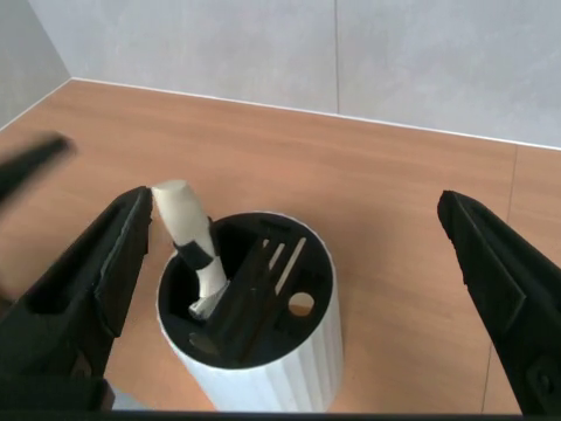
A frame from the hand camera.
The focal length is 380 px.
Prompt: Pixel (326, 177) nearer to the lens than pixel (472, 78)?
Response: No

